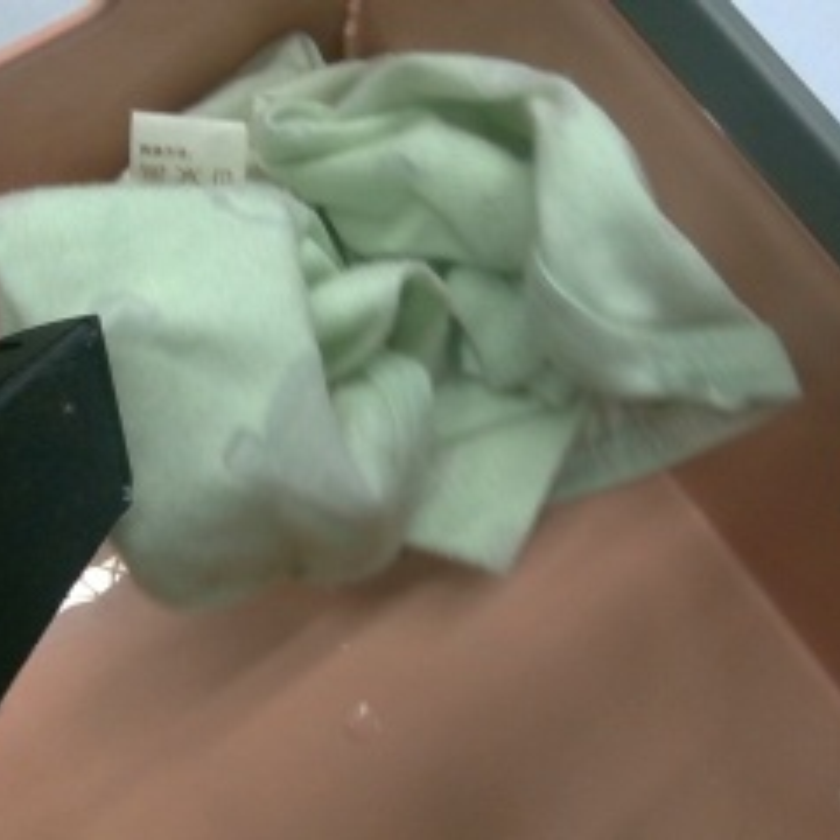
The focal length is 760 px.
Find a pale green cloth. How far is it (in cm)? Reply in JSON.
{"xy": [428, 341], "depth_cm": 13.4}
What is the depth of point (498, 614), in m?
0.162
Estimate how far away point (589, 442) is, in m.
0.159
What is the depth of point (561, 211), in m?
0.113
